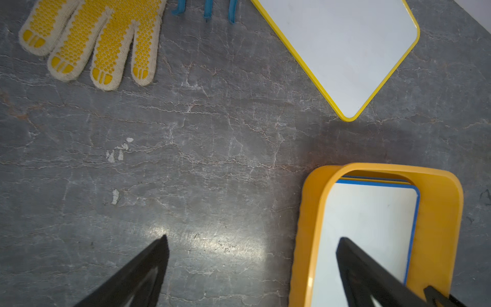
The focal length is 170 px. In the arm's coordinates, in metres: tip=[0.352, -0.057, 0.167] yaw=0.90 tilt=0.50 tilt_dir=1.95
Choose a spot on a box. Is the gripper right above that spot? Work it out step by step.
Box: at (438, 212)
Going straight down, the gripper lands at: (218, 184)
Gap right in the picture ≈ 0.312 m
Gap up in the picture ≈ -0.042 m
Picture right, in the arm's axes = (cos(yaw), sin(yaw)) = (cos(0.90), sin(0.90)) = (0.622, 0.783)
Picture up, in the arm's axes = (-sin(yaw), cos(yaw)) = (-0.783, 0.622)
Move = gap right * picture right + gap up * picture up = 0.312 * (0.622, 0.783) + (-0.042) * (-0.783, 0.622) = (0.227, 0.218) m
Target = tip + move = (0.352, -0.057) + (0.227, 0.218) = (0.579, 0.161) m
Distance to move = sqrt(0.227^2 + 0.218^2) = 0.315 m
Lined up (within 0.02 m)? 0.315 >= 0.02, so no
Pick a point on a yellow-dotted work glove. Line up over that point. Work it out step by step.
Yellow-dotted work glove: at (100, 40)
Going straight down, the gripper lands at: (218, 184)
Gap right in the picture ≈ -0.130 m
Gap up in the picture ≈ 0.162 m
Picture right, in the arm's axes = (cos(yaw), sin(yaw)) = (cos(0.90), sin(0.90)) = (0.622, 0.783)
Picture up, in the arm's axes = (-sin(yaw), cos(yaw)) = (-0.783, 0.622)
Move = gap right * picture right + gap up * picture up = -0.130 * (0.622, 0.783) + 0.162 * (-0.783, 0.622) = (-0.208, -0.001) m
Target = tip + move = (0.352, -0.057) + (-0.208, -0.001) = (0.144, -0.058) m
Distance to move = sqrt((-0.208)^2 + (-0.001)^2) = 0.208 m
Lined up to begin with (within 0.02 m)? 0.208 >= 0.02, so no
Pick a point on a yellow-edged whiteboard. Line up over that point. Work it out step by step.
Yellow-edged whiteboard: at (342, 47)
Going straight down, the gripper lands at: (218, 184)
Gap right in the picture ≈ 0.195 m
Gap up in the picture ≈ 0.194 m
Picture right, in the arm's axes = (cos(yaw), sin(yaw)) = (cos(0.90), sin(0.90)) = (0.622, 0.783)
Picture up, in the arm's axes = (-sin(yaw), cos(yaw)) = (-0.783, 0.622)
Move = gap right * picture right + gap up * picture up = 0.195 * (0.622, 0.783) + 0.194 * (-0.783, 0.622) = (-0.031, 0.273) m
Target = tip + move = (0.352, -0.057) + (-0.031, 0.273) = (0.321, 0.216) m
Distance to move = sqrt((-0.031)^2 + 0.273^2) = 0.275 m
Lined up to begin with (within 0.02 m)? 0.275 >= 0.02, so no
